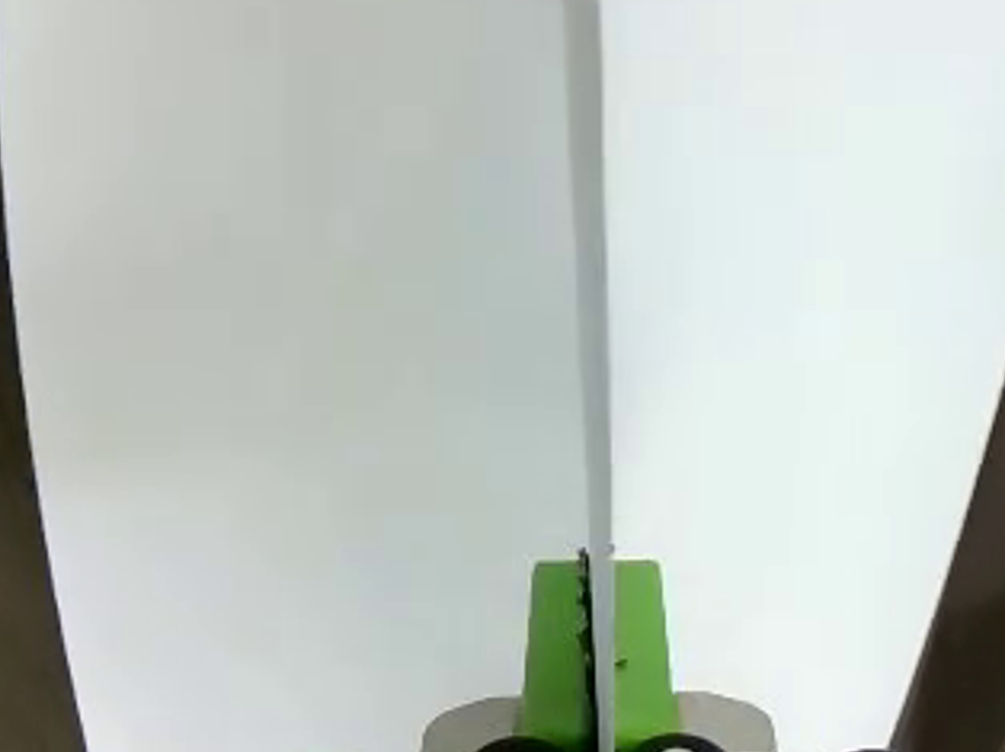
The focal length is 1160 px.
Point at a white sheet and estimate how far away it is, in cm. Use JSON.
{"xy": [286, 59], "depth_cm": 17.5}
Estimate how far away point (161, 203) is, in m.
0.176
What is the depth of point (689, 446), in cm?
23.4
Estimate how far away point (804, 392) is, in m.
0.240
